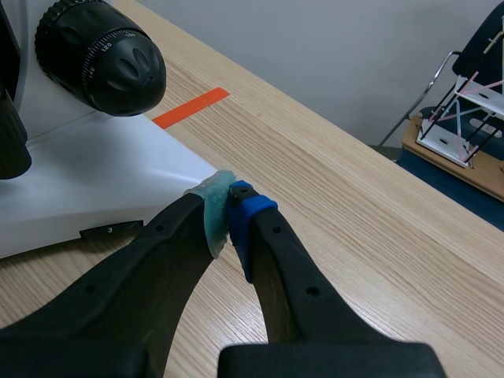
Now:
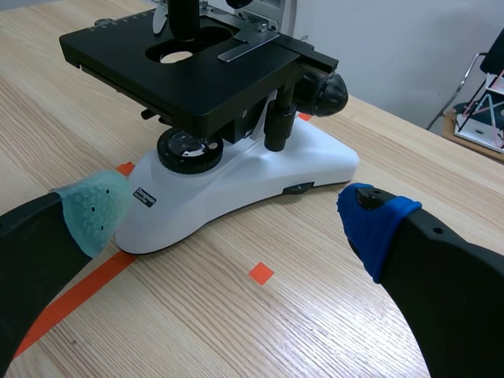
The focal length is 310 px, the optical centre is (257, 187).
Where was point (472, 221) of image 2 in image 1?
[391, 291]
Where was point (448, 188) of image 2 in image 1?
[368, 233]
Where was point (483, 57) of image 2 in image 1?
[456, 56]
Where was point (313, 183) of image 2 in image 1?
[141, 222]
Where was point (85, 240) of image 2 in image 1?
on the gripper
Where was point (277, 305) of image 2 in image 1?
out of view
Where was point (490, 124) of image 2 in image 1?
[455, 133]
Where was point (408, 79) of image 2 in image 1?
[375, 74]
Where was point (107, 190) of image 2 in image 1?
moved
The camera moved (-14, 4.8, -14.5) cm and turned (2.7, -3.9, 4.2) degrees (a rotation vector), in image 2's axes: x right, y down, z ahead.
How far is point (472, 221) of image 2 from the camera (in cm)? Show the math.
Match in image 1: (391, 291)
Lens distortion: small
Without the rotation = (391, 291) rotated by (-2.7, 3.9, -4.2) degrees = (428, 300)
Disparity in y = 300 - 221 = 79 px
Pixels from centre = 300 - 187 = 113 px
Depth = (focal length × move down - pixels from centre × move ahead) / disparity = (310 × 4.8 - 113 × (-14.5)) / 79 = (1488 - (-1638.5)) / 79 = 3126.5 / 79 = 39.6 cm
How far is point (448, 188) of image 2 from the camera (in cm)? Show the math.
Match in image 1: (368, 233)
Lens distortion: small
Without the rotation = (368, 233) rotated by (-2.7, 3.9, -4.2) degrees = (397, 240)
Disparity in y = 240 - 188 = 52 px
Pixels from centre = 240 - 187 = 53 px
Depth = (focal length × move down - pixels from centre × move ahead) / disparity = (310 × 4.8 - 53 × (-14.5)) / 52 = (1488 - (-768.5)) / 52 = 2256.5 / 52 = 43.4 cm
